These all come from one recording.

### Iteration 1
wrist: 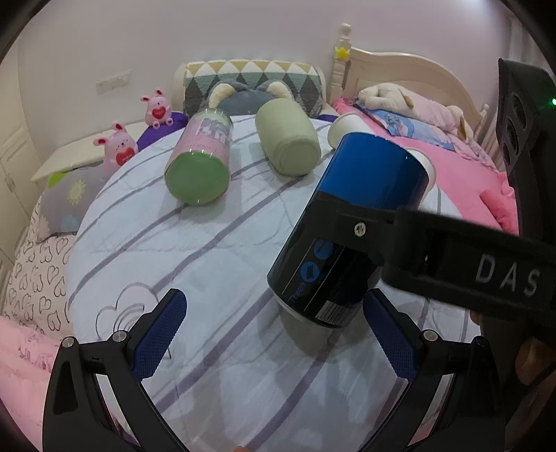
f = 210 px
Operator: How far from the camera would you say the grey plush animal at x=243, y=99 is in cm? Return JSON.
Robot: {"answer_cm": 73.9}

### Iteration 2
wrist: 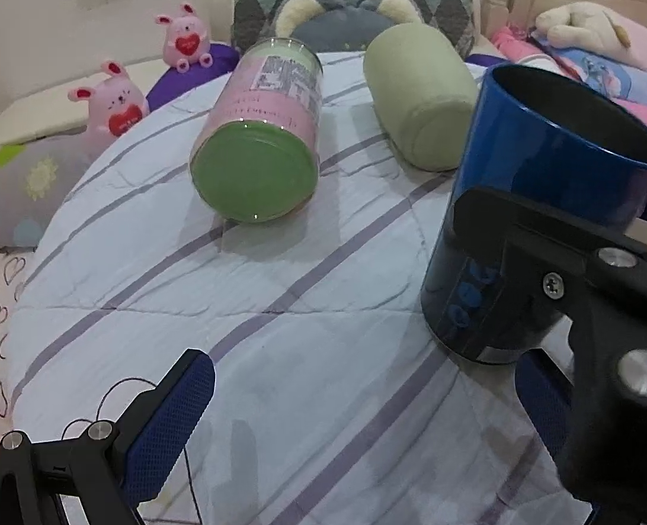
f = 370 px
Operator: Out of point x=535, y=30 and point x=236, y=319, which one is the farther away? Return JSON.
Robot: {"answer": "point x=535, y=30"}
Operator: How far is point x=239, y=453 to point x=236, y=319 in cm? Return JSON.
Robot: {"answer_cm": 5.9}
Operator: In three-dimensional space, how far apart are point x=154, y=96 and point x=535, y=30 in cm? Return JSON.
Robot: {"answer_cm": 109.8}
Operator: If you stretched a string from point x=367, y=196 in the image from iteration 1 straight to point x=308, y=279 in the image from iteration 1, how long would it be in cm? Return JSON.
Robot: {"answer_cm": 5.1}
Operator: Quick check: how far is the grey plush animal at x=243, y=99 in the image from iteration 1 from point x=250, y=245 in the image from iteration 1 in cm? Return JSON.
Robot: {"answer_cm": 77.3}
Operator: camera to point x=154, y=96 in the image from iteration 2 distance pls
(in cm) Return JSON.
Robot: {"answer_cm": 61.5}
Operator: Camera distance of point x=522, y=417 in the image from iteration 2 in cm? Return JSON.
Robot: {"answer_cm": 12.4}
